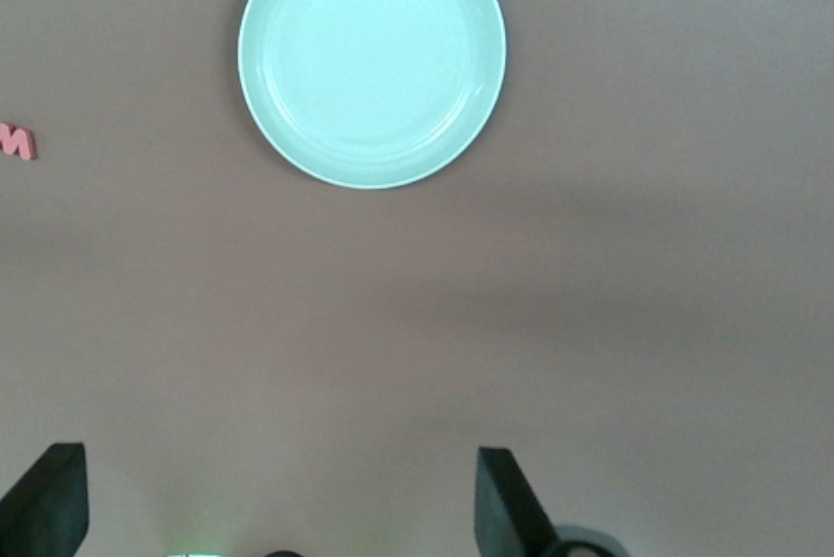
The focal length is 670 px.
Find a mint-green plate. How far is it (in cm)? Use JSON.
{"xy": [370, 31], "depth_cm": 50.5}
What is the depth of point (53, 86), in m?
0.523
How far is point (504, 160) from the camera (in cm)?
53.9
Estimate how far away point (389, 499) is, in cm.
64.6
